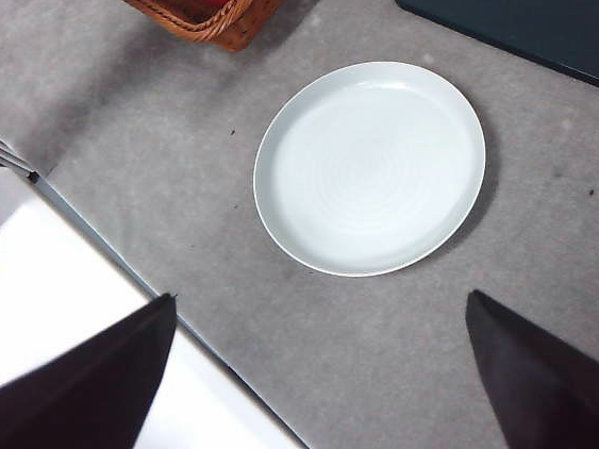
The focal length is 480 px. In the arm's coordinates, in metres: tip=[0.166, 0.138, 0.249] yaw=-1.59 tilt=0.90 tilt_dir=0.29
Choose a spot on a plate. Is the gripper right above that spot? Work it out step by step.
Plate: at (370, 166)
Where the gripper would land: (441, 389)
Error right in the picture ≈ -0.037 m
Error up in the picture ≈ 0.166 m
Picture right, in the arm's axes = (cos(yaw), sin(yaw)) = (cos(-1.59), sin(-1.59)) = (-0.019, -1.000)
Picture up, in the arm's axes = (-sin(yaw), cos(yaw)) = (1.000, -0.019)
Move = error right × picture right + error up × picture up = -0.037 × (-0.019, -1.000) + 0.166 × (1.000, -0.019) = (0.167, 0.034) m
Goal = tip + move = (0.166, 0.138) + (0.167, 0.034) = (0.333, 0.172) m
Distance to move = √(0.167² + 0.034²) = 0.170 m
Lined up (within 0.02 m)? 0.170 ≥ 0.02, so no
